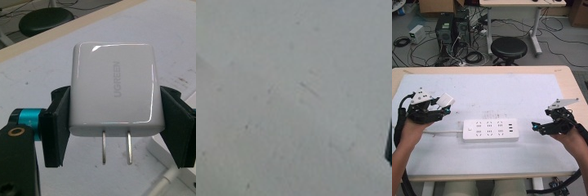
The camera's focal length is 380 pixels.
Operator: From the camera, how far is the spot at pixel x=239, y=78? Report lengths in mm.
Robot: 219 mm
Operator: What's the camera depth reading for the spot at pixel x=351, y=71? Report lengths in mm.
Robot: 236 mm
Operator: Find the depth of the spot at pixel x=372, y=90. Report lengths in mm.
Robot: 232 mm
Operator: Compute the depth of the spot at pixel x=380, y=104 in camera coordinates. Report lengths in mm.
Robot: 228 mm
Operator: Distance from the spot at pixel x=250, y=93 to the spot at pixel x=239, y=78? Report lengths in mm.
Robot: 12 mm
